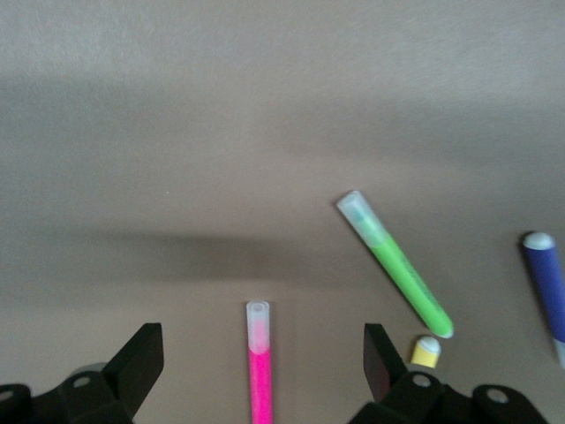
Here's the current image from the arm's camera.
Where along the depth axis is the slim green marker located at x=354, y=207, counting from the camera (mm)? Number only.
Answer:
211
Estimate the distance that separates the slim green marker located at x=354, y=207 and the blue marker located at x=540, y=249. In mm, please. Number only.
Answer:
129
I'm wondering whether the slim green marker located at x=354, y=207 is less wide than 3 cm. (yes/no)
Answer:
yes
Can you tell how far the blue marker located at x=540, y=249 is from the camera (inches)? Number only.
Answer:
8.8
